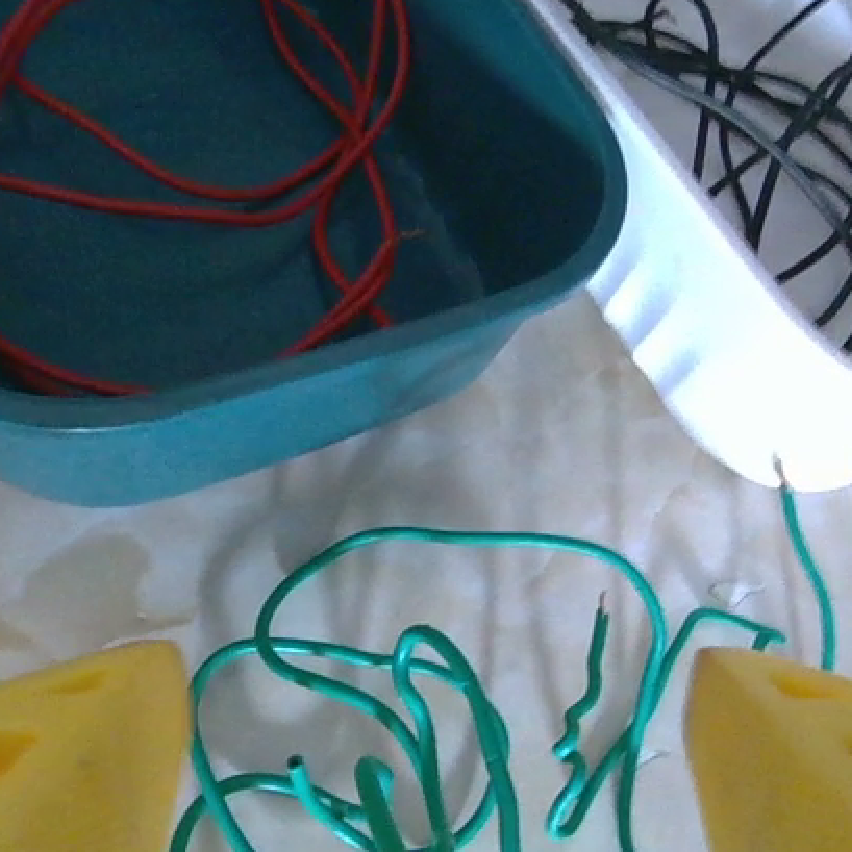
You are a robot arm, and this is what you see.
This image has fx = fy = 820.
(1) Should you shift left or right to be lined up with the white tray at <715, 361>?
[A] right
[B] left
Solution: A
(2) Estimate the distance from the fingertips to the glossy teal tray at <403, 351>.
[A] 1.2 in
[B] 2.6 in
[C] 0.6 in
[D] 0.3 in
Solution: B
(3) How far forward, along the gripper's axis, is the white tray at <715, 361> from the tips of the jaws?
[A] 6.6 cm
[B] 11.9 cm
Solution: B
